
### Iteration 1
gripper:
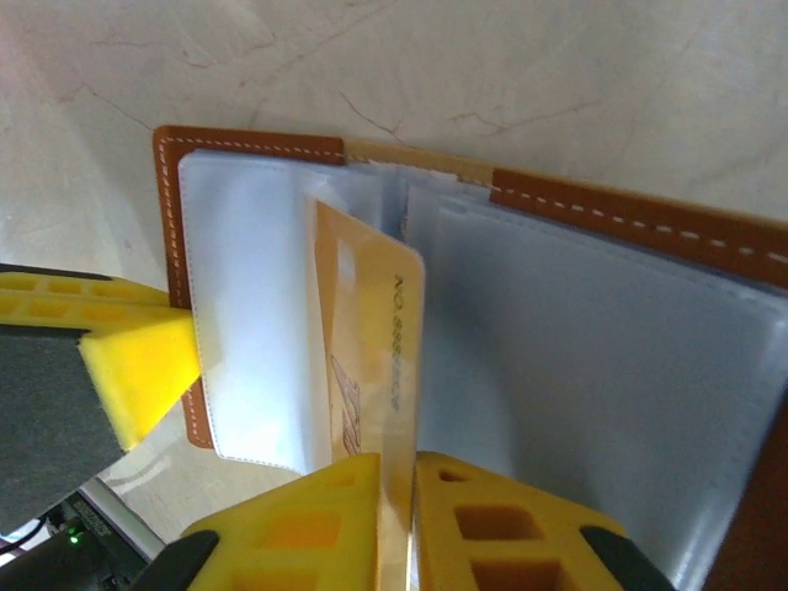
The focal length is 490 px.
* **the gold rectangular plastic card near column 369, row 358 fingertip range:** 2.5 cm.

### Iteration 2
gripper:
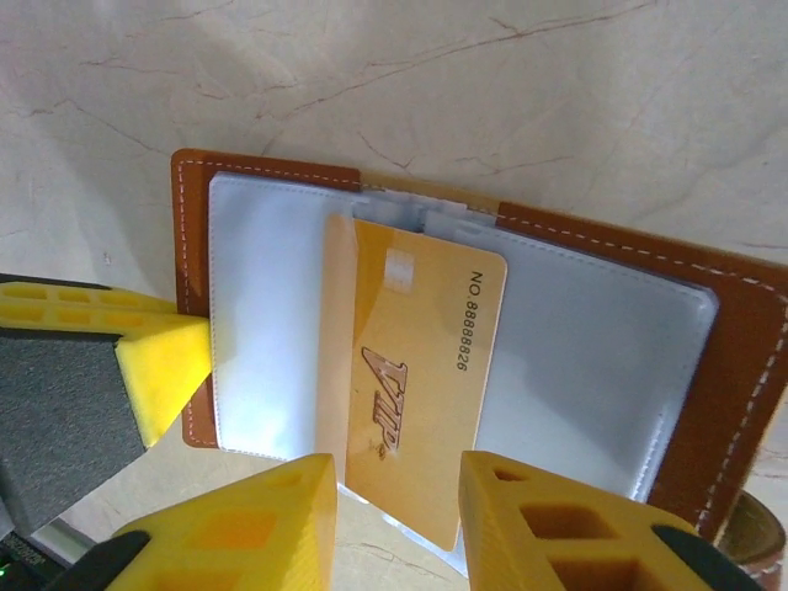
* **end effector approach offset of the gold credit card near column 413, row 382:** 3.5 cm.
